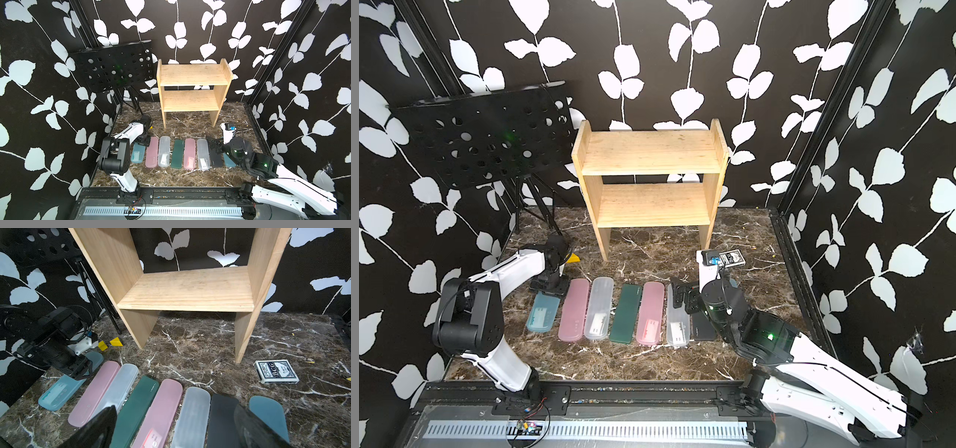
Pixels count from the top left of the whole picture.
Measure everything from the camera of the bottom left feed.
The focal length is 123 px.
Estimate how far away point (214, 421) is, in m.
0.312
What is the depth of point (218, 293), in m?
0.321
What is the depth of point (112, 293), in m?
0.360
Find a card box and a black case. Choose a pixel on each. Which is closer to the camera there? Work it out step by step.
Card box: at (276, 371), depth ≈ 36.3 cm
Black case: at (221, 418), depth ≈ 31.2 cm
Compare the depths: 31.2 < 36.3
Answer: black case
